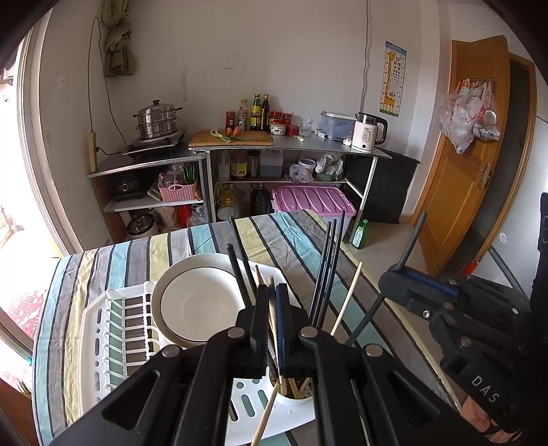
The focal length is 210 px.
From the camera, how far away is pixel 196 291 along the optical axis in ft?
0.932

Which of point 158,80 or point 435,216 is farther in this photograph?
point 435,216

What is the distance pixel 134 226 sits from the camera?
48.50 inches

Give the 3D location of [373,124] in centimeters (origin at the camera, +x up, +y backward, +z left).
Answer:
(65.0, -100.3, -60.1)

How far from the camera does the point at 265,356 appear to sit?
7.1 cm

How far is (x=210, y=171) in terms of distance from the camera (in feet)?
3.504

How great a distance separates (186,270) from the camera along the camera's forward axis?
11.36 inches

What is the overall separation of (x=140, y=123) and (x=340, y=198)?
1.394 meters

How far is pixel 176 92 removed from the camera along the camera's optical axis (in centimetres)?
107.1

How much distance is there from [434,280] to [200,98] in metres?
1.518

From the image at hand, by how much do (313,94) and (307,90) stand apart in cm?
5.7

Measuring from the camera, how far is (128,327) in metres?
0.267

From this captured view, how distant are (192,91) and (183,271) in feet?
4.460

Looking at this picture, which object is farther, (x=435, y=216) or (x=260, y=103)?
(x=435, y=216)

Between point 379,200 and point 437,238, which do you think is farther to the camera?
point 379,200

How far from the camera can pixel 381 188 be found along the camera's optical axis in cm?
160.8

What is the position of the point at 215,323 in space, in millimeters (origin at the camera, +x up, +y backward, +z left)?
(-114, -251, 71)

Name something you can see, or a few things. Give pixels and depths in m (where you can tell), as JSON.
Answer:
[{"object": "white bowl", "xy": [199, 305], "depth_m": 0.275}, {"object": "dish rack", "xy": [95, 342]}, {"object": "pink-lidded bin", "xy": [311, 202], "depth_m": 1.368}, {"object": "pale wooden chopstick", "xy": [274, 329]}, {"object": "white utensil cup", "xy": [294, 394], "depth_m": 0.175}, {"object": "striped tablecloth", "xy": [102, 260], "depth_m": 0.372}]
